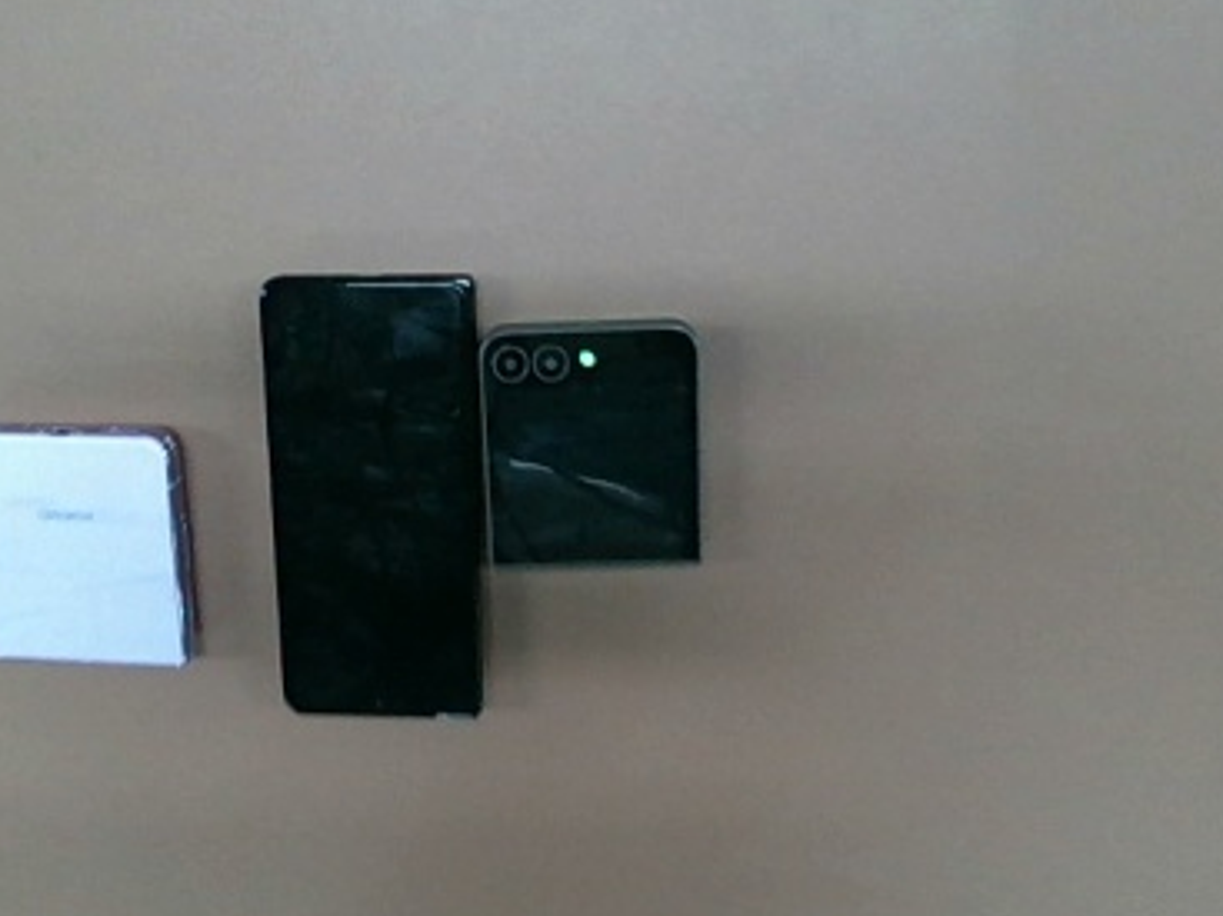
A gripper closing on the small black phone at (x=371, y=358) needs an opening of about 7.3 centimetres.
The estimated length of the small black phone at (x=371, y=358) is 15.6 centimetres.
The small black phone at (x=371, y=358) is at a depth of 42.9 centimetres.
